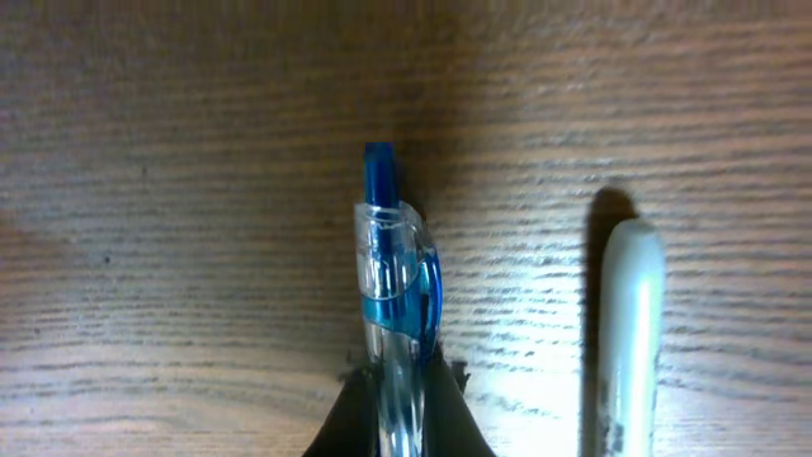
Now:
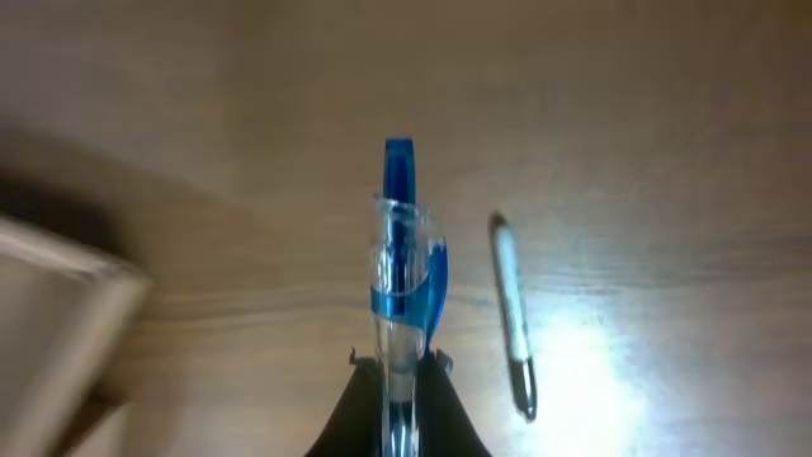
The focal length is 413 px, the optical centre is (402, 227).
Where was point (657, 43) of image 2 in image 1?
out of view
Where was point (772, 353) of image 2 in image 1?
out of view
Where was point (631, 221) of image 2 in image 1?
out of view
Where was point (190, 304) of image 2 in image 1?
out of view
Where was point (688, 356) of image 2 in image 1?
out of view
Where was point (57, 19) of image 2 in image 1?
out of view
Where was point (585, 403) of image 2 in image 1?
out of view
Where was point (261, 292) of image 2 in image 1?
out of view
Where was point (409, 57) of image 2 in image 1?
out of view
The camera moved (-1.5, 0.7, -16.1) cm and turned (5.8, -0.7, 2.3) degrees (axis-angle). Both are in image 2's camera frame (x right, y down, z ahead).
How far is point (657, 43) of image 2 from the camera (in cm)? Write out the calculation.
Match in image 1: out of view, so can't triangulate
Depth: about 21.2 cm
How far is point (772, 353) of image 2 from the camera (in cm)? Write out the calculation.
Match in image 1: out of view, so can't triangulate
Depth: about 25.9 cm
